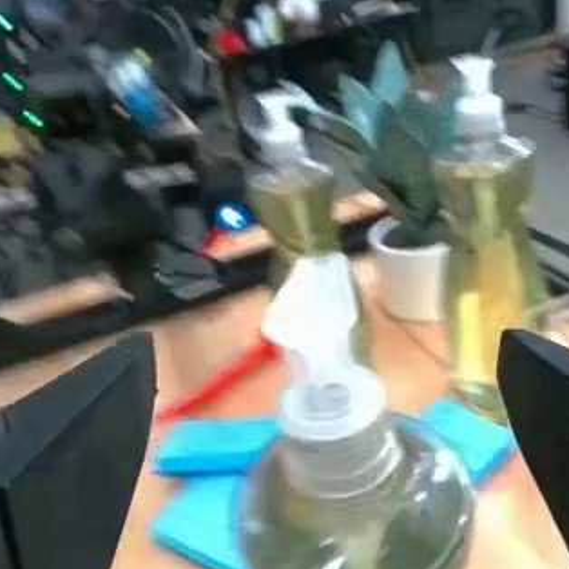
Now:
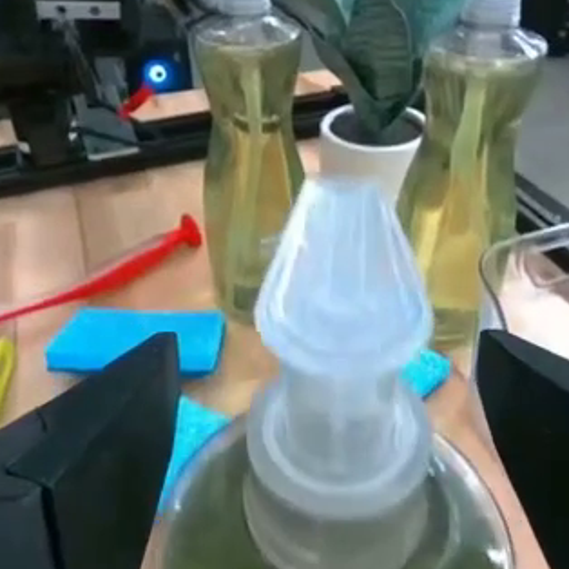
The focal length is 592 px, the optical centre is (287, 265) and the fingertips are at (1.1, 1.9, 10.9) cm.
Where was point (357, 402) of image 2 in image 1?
[330, 369]
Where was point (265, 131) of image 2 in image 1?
[315, 250]
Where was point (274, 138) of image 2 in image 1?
[325, 255]
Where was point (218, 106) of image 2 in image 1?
[274, 235]
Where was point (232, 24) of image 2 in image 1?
[276, 169]
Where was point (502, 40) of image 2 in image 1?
[495, 146]
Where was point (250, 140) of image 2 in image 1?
[304, 260]
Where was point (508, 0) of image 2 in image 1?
[492, 114]
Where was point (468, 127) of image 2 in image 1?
[482, 219]
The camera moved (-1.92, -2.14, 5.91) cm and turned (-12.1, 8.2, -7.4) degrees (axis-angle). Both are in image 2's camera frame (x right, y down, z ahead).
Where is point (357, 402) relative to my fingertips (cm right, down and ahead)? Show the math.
In image 1: (330, 369)
Lens distortion: small
Corrected for the turn = (330, 369) rotated by (12.1, -8.2, 7.4) degrees = (239, 242)
Shift in y = 242 - 402 = -160 px
Pixels from centre = 242 - 265 = -23 px
Depth = (focal length * move down - pixels from centre * move ahead) / shift = (592 * (-2.14) - (-23) * 5.91) / (-160) = (-1266.88 - (-135.93)) / (-160) = -1130.95 / (-160) = 7.1 cm
Right of the camera = (x - centre x) * depth / focal length = (357 - 287) * 7.1 / 592 = 0.8 cm
Down from the camera = (y - centre y) * depth / focal length = (402 - 265) * 7.1 / 592 = 1.6 cm
From the fingertips = (right, down, depth) - fingertips = (0.8, 1.6, 7.1) - (1.1, 1.9, 10.9) = (-0.3, -0.3, -3.8) cm
Between the fingers? maybe
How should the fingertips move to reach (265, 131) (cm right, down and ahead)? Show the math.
In image 1: (315, 250)
Lens distortion: small
Corrected for the turn = (315, 250) rotated by (12.1, -8.2, 7.4) degrees = (240, 121)
Shift in x = 240 - 265 = -25 px
Pixels from centre = 240 - 287 = -47 px
Depth = (focal length * move right - pixels from centre * move ahead) / shift = (592 * (-1.92) - (-47) * 5.91) / (-25) = (-1136.64 - (-277.77)) / (-25) = -858.87 / (-25) = 34.4 cm
Right of the camera = (x - centre x) * depth / focal length = (265 - 287) * 34.4 / 592 = -1.3 cm
Down from the camera = (y - centre y) * depth / focal length = (131 - 265) * 34.4 / 592 = -7.8 cm
From the fingertips = (right, down, depth) - fingertips = (-1.3, -7.8, 34.4) - (1.1, 1.9, 10.9) = (-2.4, -9.7, 23.5) cm
Between the fingers? no
